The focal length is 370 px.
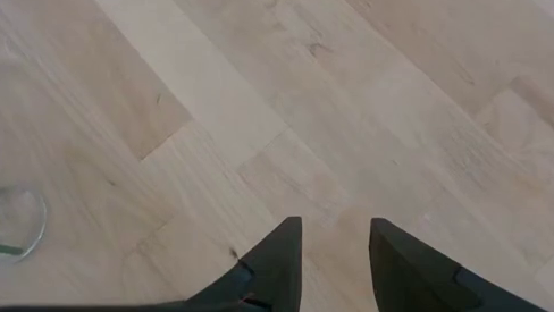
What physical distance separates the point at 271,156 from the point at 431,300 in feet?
0.621

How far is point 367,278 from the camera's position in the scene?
0.218 m

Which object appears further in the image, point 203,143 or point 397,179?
point 203,143

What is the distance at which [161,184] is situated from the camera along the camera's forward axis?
253mm

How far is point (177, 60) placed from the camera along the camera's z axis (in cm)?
27.7

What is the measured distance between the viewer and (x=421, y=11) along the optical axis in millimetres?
260

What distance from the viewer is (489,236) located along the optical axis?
0.700 feet

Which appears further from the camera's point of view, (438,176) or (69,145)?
(69,145)

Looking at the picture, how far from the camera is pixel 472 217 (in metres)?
0.218

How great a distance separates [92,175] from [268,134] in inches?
4.95

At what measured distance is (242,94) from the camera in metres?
0.262

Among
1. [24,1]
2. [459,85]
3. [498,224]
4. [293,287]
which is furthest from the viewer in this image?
[24,1]

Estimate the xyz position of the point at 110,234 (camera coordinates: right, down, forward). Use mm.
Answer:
(-110, 52, 249)

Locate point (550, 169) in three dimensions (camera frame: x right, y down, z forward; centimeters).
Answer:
(17.3, 0.8, 21.8)

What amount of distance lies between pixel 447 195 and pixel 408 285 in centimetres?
17.1

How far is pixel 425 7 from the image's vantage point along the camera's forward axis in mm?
260

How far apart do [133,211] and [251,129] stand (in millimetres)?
96

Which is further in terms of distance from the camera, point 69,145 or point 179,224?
point 69,145

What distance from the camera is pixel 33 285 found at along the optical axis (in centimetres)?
24.7

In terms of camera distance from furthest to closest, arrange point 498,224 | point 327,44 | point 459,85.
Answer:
1. point 327,44
2. point 459,85
3. point 498,224

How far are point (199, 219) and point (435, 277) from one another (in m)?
0.195

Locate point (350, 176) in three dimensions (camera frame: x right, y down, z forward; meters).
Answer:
(0.048, 0.013, 0.236)

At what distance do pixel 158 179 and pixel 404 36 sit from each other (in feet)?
0.652
